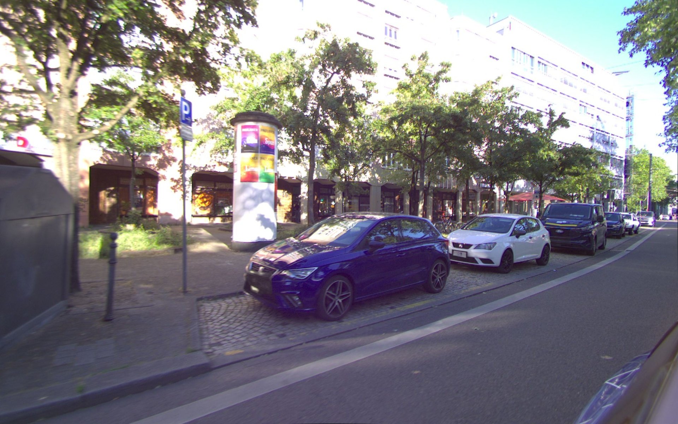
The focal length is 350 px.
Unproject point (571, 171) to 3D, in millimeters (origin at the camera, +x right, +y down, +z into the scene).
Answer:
(17032, -2495, 25195)

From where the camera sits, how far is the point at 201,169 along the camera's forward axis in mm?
22674

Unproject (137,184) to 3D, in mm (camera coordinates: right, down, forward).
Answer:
(-12724, -1475, 22600)

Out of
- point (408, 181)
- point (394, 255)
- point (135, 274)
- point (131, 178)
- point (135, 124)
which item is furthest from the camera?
point (408, 181)

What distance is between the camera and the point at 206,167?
73.9 ft

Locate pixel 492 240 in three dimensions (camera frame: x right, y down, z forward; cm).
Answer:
(387, 75, 860)

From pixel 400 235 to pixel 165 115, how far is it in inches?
190

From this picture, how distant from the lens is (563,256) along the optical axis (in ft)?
38.6

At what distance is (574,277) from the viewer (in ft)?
26.5

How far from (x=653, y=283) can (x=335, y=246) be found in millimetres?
7316

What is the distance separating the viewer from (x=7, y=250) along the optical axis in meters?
3.33

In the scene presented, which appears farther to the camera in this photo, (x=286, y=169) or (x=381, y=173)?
(x=381, y=173)

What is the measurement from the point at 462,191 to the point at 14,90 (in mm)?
36064

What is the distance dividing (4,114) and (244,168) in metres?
5.73

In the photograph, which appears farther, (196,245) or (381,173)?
(381,173)

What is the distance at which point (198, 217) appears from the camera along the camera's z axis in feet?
81.9

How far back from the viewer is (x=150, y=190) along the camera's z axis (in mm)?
23264

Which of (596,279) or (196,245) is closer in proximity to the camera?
(596,279)

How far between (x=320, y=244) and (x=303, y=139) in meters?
9.90

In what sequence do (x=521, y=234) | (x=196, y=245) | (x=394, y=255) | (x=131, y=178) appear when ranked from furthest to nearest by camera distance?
(x=131, y=178) > (x=196, y=245) > (x=521, y=234) > (x=394, y=255)

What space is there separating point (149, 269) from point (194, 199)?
1857 centimetres

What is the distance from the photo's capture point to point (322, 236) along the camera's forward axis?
5803mm

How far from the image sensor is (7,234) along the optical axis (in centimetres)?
334
